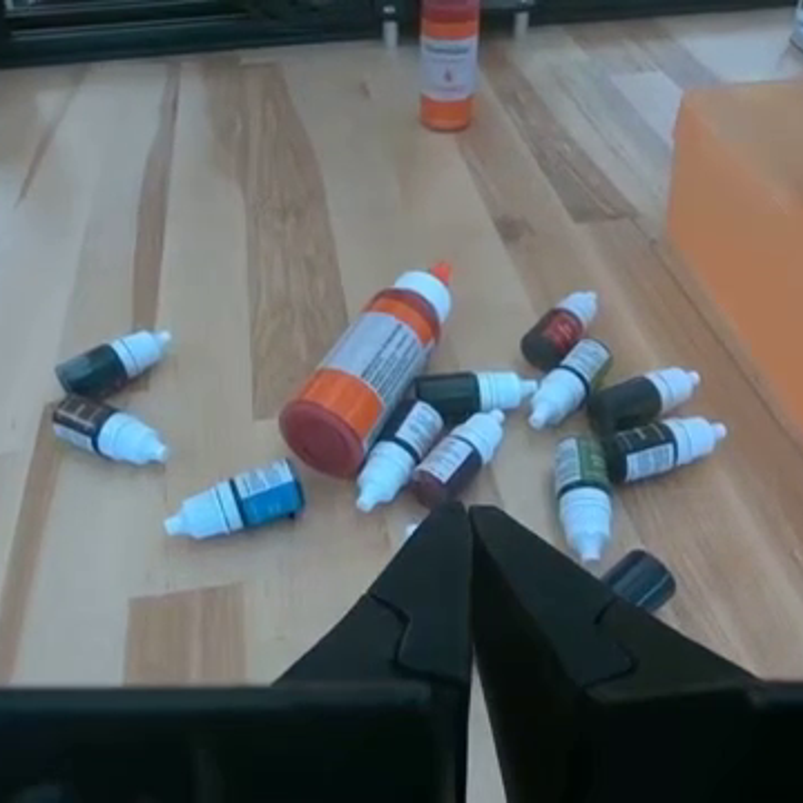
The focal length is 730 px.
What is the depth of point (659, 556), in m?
0.252
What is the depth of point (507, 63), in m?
0.548
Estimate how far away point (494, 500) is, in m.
0.269
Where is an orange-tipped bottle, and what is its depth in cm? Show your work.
Pixel: (337, 411)
Edge pixels: (339, 340), (409, 384)
Size in pixels = √((409 - 339)² + (384 - 340)²) = 83 px
Real size ≈ 3.2 cm
Depth = focal length · real size / size in pixels = 730 · 3.2 / 83 = 28.1 cm
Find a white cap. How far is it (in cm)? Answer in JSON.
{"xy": [585, 505], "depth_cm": 24.6}
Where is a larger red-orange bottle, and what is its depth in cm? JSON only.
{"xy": [436, 79], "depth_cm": 45.2}
